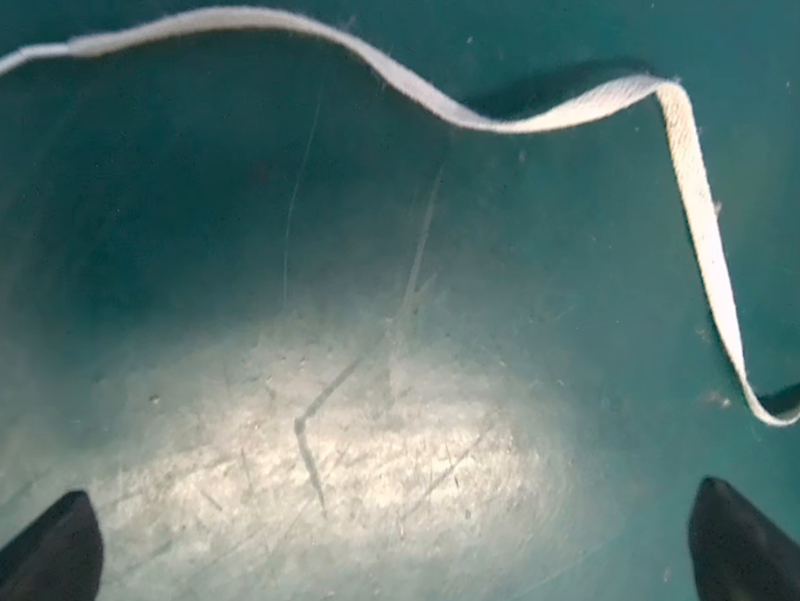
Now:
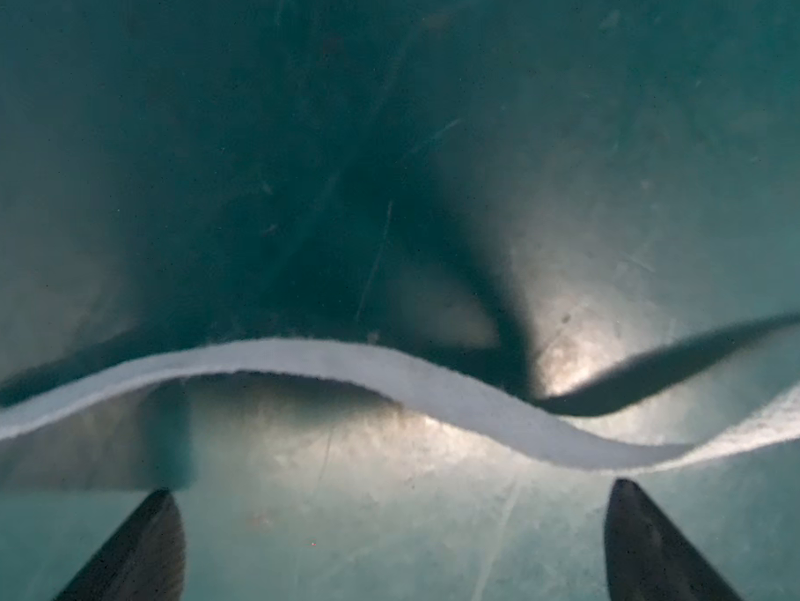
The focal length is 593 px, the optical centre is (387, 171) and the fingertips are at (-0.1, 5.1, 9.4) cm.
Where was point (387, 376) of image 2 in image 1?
[362, 48]
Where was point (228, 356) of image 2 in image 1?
[259, 16]
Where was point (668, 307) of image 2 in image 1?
[525, 41]
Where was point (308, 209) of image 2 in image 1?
out of view
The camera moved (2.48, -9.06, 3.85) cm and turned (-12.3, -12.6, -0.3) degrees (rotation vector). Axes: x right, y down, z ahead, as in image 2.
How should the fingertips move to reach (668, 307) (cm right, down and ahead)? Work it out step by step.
In image 1: (525, 41)
Lens distortion: small
With the camera's turn undone = (525, 41) rotated by (12.3, 12.6, 0.3) degrees = (692, -119)
Disparity in y = -119 − 307 = -426 px
Pixels from centre = -119 − 171 = -290 px
Depth = (focal length × move down − pixels from centre × move ahead) ÷ disparity = (593 × (-9.06) − (-290) × 3.85) ÷ (-426) = (-5372.58 − (-1116.5)) ÷ (-426) = -4256.08 ÷ (-426) = 10.0 cm
Right of the camera ≈ 4.7 cm
Down from the camera ≈ 2.1 cm
From the fingertips = (right, down, depth) − fingertips = (4.7, 2.1, 10.0) − (-0.1, 5.1, 9.4) = (4.8, -3.0, 0.6) cm
If I closed now, would that point be between the fingertips? no
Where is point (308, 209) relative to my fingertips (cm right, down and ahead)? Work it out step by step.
In image 1: out of view, so can't triangulate
Estimated depth ≈ 9.4 cm
Right of the camera = (x − centre x) × depth ÷ focal length = (308 − 387) × 9.4 ÷ 593 = -1.3 cm
Down from the camera = (y − centre y) × depth ÷ focal length = (209 − 171) × 9.4 ÷ 593 = 0.6 cm
From the fingertips = (right, down, depth) − fingertips = (-1.3, 0.6, 9.4) − (-0.1, 5.1, 9.4) = (-1.2, -4.5, 0.0) cm
If I closed now, would that point be between the fingertips? no
